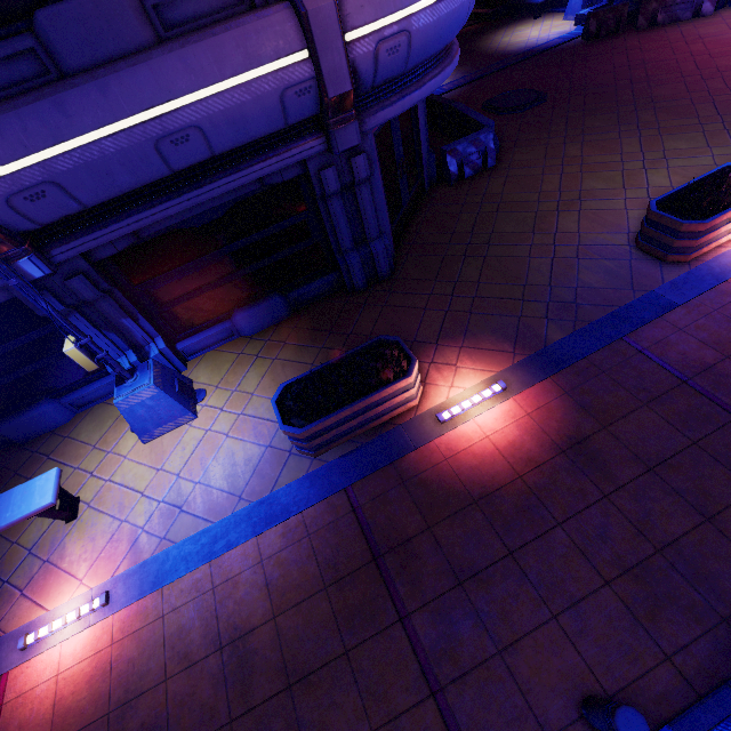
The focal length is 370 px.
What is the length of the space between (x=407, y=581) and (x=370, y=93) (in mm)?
6891

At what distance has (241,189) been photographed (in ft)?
20.6

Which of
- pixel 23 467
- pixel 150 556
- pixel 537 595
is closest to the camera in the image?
pixel 537 595

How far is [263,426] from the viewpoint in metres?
6.37

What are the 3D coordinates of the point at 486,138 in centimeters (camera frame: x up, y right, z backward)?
(615, 327, -992)

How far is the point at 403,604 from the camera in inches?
169

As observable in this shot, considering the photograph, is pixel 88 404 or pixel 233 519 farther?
pixel 88 404

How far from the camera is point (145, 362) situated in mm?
6535

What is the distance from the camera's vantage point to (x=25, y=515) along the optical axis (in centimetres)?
541

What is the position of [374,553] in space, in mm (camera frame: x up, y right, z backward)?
(-2418, 110, -4703)

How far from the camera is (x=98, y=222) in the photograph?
203 inches

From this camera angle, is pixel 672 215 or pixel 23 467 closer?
pixel 672 215

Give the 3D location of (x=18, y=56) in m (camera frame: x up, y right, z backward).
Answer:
(3.65, -4.10, -4.32)

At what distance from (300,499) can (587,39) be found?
69.1ft

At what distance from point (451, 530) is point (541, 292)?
4.70 metres

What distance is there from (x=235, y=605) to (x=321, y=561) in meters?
1.20

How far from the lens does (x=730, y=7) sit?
1414cm

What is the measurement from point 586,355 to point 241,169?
19.7ft

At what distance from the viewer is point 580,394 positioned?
5449mm

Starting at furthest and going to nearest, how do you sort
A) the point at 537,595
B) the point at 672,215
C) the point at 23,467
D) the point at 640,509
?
the point at 23,467 → the point at 672,215 → the point at 640,509 → the point at 537,595

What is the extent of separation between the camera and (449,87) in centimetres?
1527

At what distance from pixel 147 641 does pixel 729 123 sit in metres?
15.8

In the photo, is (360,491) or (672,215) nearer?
(360,491)
